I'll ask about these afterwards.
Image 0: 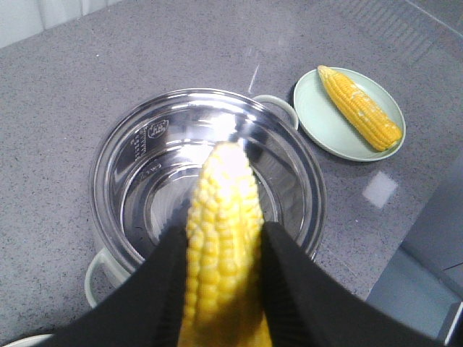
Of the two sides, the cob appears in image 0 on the right.
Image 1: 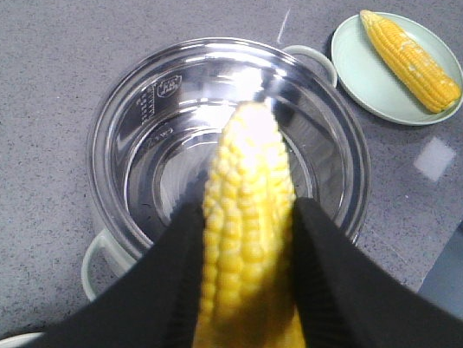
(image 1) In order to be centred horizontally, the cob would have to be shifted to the left.
